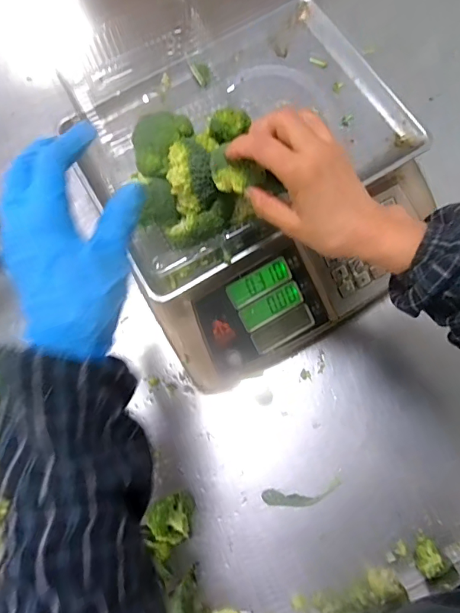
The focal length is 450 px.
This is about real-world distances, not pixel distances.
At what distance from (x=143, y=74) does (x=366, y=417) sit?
46.3 cm

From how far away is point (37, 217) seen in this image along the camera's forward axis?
10.17 inches

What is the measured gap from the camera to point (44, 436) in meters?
0.236

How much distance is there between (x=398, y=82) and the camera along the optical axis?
0.671 m

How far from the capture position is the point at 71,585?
0.233 m

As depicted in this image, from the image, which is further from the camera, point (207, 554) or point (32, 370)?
point (207, 554)

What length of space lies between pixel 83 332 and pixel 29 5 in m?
0.749

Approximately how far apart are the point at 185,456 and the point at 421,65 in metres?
0.636

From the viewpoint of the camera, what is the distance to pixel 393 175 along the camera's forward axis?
48.8 centimetres

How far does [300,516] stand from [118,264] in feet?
1.149

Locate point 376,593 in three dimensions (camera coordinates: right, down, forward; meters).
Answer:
(0.144, 0.282, 0.442)

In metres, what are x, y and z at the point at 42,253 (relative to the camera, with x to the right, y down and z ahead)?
(-0.107, -0.030, 0.258)

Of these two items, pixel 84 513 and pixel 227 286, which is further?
pixel 227 286

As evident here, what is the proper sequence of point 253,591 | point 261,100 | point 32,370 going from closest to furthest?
point 32,370, point 253,591, point 261,100

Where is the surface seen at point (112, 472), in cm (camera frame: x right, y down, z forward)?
(-6.7, 9.5, 25.7)

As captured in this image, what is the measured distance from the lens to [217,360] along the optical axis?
49.4 cm

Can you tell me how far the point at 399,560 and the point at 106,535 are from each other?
338mm

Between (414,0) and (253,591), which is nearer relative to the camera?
(253,591)

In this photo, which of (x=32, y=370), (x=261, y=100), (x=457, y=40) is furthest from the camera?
(x=457, y=40)

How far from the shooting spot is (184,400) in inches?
20.60

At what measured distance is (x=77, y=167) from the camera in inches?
18.87

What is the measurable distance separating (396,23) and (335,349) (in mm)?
511

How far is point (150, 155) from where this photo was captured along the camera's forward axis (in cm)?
39.2
